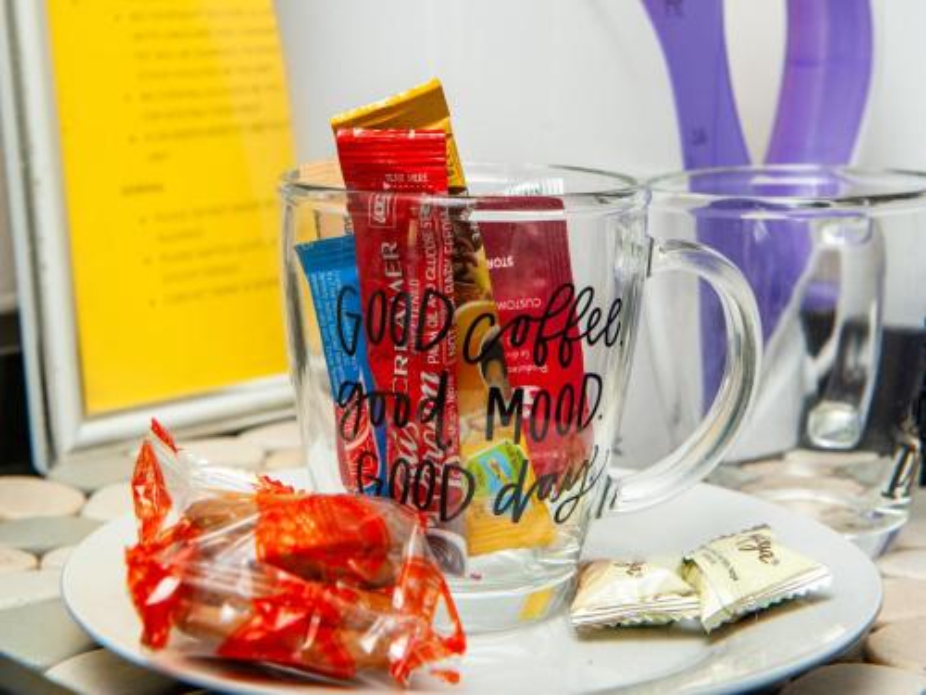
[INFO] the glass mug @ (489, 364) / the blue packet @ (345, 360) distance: 3 cm
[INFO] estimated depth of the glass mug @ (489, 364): 50 cm
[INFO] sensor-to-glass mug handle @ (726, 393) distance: 54 cm
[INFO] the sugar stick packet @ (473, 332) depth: 50 cm
